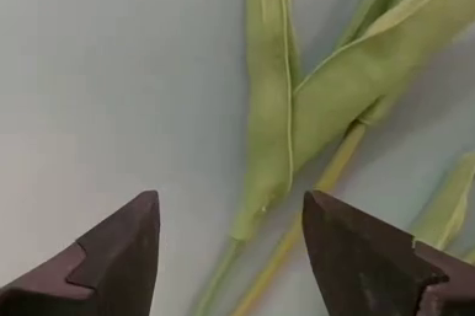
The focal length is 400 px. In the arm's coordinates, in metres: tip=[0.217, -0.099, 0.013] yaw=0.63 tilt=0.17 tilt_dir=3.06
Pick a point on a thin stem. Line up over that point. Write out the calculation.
Thin stem: pixel (234, 248)
Spot straight below the gripper: (243, 176)
Offset right in the picture ≈ -0.003 m
Offset up in the picture ≈ -0.028 m
Picture right, in the arm's axes = (cos(yaw), sin(yaw)) = (cos(0.63), sin(0.63)) = (0.808, 0.589)
Picture up, in the arm's axes = (-sin(yaw), cos(yaw)) = (-0.589, 0.808)
Move = offset right × picture right + offset up × picture up = -0.003 × (0.808, 0.589) + (-0.028) × (-0.589, 0.808) = (0.014, -0.024) m
Goal = tip + move = (0.217, -0.099) + (0.014, -0.024) = (0.231, -0.123) m
Length of the move = √(0.014² + (-0.024)²) = 0.028 m
Already lined up (within 0.02 m)? 0.028 ≥ 0.02, so no
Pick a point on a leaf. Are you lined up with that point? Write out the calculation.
Leaf: pixel (371, 65)
Spot straight below the gripper: (243, 176)
Offset right in the picture ≈ 0.036 m
Offset up in the picture ≈ 0.037 m
Picture right, in the arm's axes = (cos(yaw), sin(yaw)) = (cos(0.63), sin(0.63)) = (0.808, 0.589)
Picture up, in the arm's axes = (-sin(yaw), cos(yaw)) = (-0.589, 0.808)
Move = offset right × picture right + offset up × picture up = 0.036 × (0.808, 0.589) + 0.037 × (-0.589, 0.808) = (0.007, 0.051) m
Goal = tip + move = (0.217, -0.099) + (0.007, 0.051) = (0.224, -0.048) m
Length of the move = √(0.007² + 0.051²) = 0.051 m
Lined up (within 0.02 m)? 0.051 ≥ 0.02, so no
